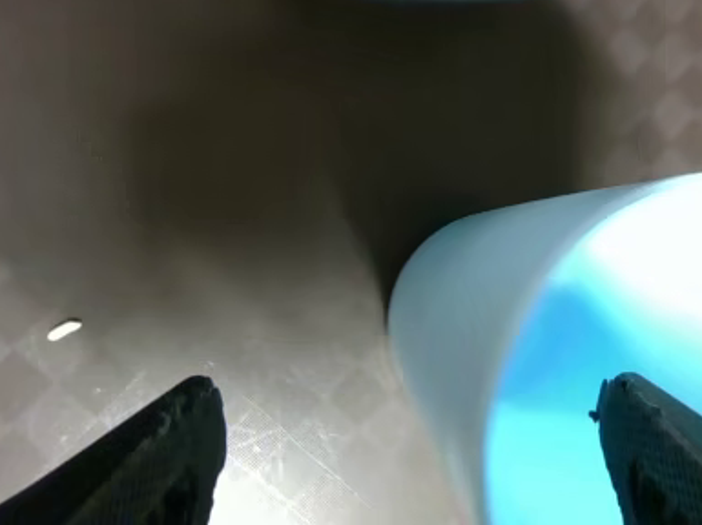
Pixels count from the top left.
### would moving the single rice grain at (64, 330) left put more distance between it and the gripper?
Yes

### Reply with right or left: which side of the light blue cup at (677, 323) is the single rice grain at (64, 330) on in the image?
Left

